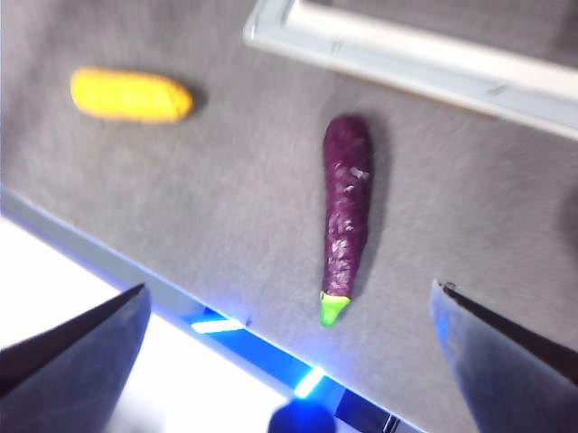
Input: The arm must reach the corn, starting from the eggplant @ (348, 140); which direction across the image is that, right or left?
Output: left
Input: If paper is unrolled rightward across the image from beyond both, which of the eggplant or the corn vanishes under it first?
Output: the corn
